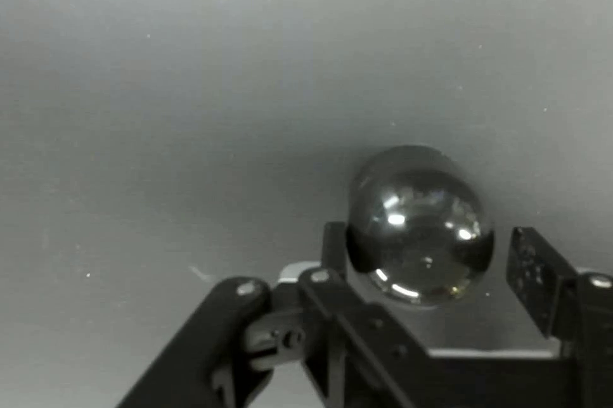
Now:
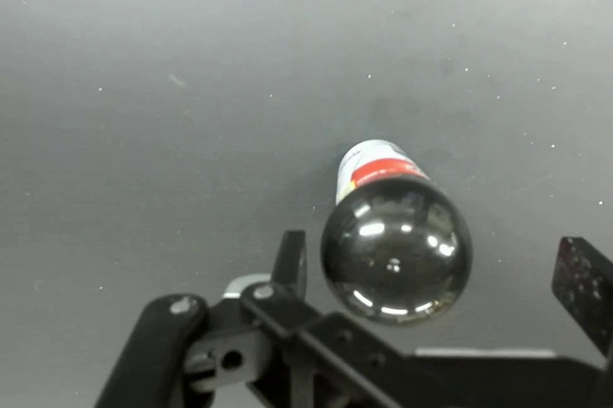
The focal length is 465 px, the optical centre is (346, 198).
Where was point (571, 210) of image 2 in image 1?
out of view
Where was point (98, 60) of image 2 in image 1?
[87, 239]
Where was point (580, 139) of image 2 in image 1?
out of view
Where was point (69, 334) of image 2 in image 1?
out of view
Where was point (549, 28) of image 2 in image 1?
out of view
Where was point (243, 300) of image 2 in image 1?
on the gripper
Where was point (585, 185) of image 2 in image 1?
out of view
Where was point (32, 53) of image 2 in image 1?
out of view
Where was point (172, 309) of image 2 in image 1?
on the gripper
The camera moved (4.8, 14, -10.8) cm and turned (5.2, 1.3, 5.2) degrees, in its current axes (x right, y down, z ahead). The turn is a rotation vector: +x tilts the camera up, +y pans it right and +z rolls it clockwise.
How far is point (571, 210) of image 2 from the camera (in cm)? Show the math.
In image 1: out of view, so can't triangulate
Estimated depth ≈ 33.8 cm
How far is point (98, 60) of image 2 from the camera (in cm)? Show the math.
In image 1: (87, 239)
Lens distortion: small
Corrected for the turn = (87, 239) rotated by (-5.2, -1.3, -5.2) degrees = (76, 307)
Shift in y = 307 - 60 = 247 px
Pixels from centre = 307 - 198 = 109 px
Depth = (focal length · move down - pixels from centre · move ahead) / shift = (465 · 14 - 109 · (-10.8)) / 247 = (6510 - (-1177.2)) / 247 = 7687.2 / 247 = 31.1 cm
